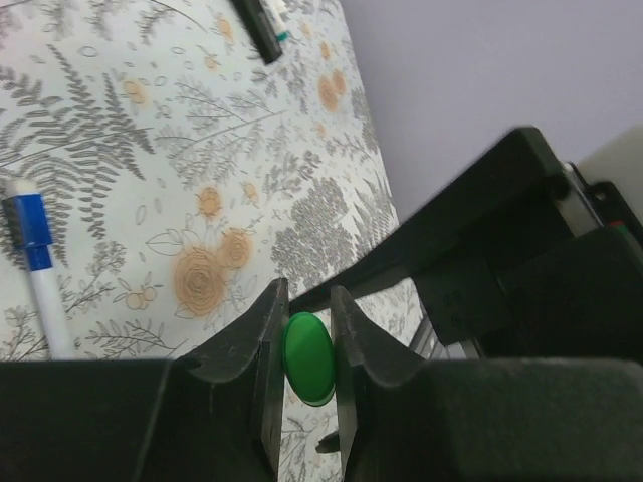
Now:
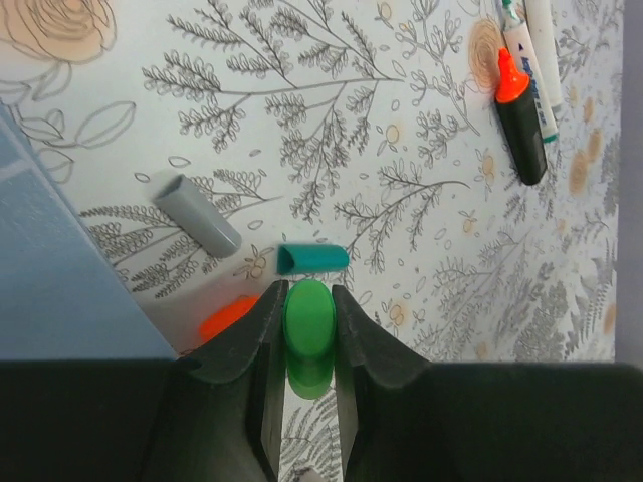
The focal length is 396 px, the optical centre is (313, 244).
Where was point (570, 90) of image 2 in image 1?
[302, 24]
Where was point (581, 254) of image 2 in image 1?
[350, 167]
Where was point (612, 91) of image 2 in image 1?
[346, 52]
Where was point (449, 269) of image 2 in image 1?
[194, 89]
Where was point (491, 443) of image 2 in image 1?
on the gripper
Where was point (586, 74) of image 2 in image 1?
[315, 23]
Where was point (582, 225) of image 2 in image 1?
[344, 142]
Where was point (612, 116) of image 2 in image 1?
[351, 71]
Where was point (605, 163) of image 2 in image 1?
[354, 104]
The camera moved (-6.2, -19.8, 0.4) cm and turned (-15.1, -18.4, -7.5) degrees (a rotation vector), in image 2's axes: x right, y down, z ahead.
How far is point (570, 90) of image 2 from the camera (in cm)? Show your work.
Same point in image 1: (302, 24)
Lens distortion: small
With the camera's turn undone = (302, 24) rotated by (15.1, 18.4, 7.5) degrees = (493, -153)
Disparity in y = -153 - 90 = -243 px
Pixels from centre = -153 - 244 = -397 px
Depth = (focal length * move down - pixels from centre * move ahead) / disparity = (396 * (-19.8) - (-397) * 0.4) / (-243) = (-7840.8 - (-158.8)) / (-243) = -7682 / (-243) = 31.6 cm
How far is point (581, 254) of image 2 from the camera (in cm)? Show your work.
Same point in image 1: (350, 167)
Lens distortion: small
With the camera's turn undone = (350, 167) rotated by (15.1, 18.4, 7.5) degrees = (518, 52)
Disparity in y = 52 - 254 = -202 px
Pixels from centre = 52 - 244 = -192 px
Depth = (focal length * move down - pixels from centre * move ahead) / disparity = (396 * (-19.8) - (-192) * 0.4) / (-202) = (-7840.8 - (-76.8)) / (-202) = -7764 / (-202) = 38.4 cm
